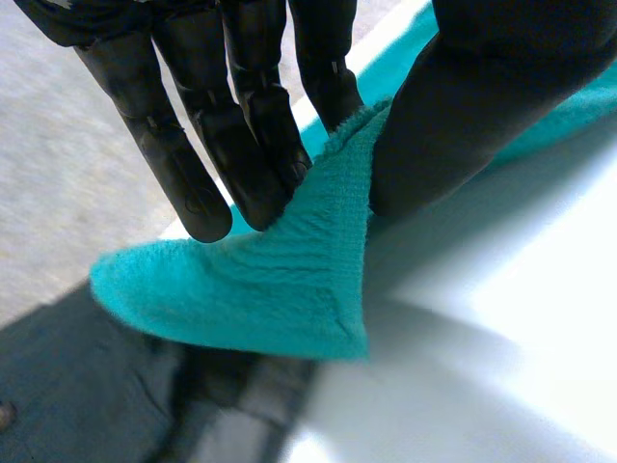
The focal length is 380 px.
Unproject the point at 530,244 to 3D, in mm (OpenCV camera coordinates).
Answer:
(100, 4, 170)

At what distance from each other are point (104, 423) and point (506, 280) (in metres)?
0.22

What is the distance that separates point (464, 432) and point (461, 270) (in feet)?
0.24

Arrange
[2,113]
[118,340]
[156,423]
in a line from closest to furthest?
[156,423], [118,340], [2,113]

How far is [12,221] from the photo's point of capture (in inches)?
20.08

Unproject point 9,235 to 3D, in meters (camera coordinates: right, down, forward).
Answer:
(-0.409, 0.001, 0.510)

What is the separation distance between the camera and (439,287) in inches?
7.23

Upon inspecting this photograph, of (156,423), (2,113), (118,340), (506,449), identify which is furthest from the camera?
(2,113)

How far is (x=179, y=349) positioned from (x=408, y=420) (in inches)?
5.49

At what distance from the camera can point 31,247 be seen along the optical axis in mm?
525

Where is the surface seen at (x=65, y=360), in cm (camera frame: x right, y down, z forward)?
(-16.5, 8.5, 25.4)

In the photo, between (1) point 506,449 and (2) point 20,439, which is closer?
(1) point 506,449

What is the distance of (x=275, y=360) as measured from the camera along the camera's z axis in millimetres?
198

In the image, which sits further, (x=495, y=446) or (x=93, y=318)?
(x=93, y=318)

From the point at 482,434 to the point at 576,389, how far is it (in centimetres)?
3.5

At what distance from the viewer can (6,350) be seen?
277 millimetres

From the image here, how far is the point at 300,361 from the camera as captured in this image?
0.19m

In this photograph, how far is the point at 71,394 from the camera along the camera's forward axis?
234mm

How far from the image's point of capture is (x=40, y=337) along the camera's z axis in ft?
0.91

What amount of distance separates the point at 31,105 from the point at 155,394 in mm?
490

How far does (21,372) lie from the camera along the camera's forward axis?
0.25m

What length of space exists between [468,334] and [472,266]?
1.42 inches
